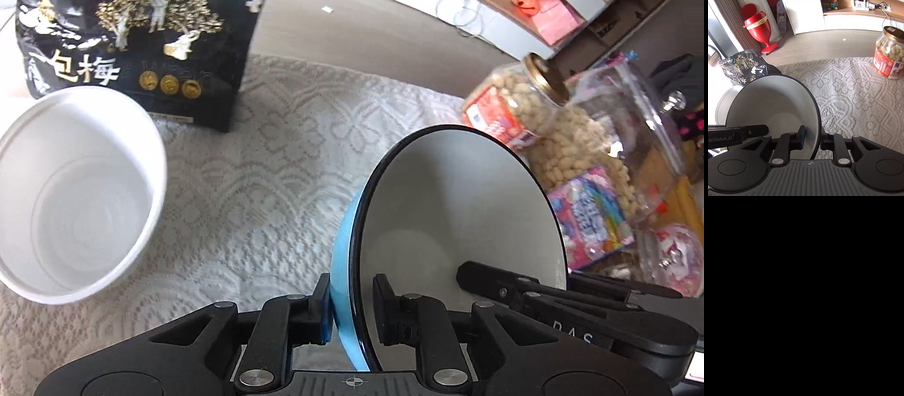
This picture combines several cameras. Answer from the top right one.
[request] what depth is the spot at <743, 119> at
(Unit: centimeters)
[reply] 16.3cm
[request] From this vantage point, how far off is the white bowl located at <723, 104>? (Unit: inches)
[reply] 11.8in
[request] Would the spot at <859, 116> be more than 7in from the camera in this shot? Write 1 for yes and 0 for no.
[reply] 1
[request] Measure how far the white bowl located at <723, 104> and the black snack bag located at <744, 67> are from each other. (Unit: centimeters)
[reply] 13.9cm
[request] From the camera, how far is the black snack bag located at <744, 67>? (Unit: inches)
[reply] 11.9in
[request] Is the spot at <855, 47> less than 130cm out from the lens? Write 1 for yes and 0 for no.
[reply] 1
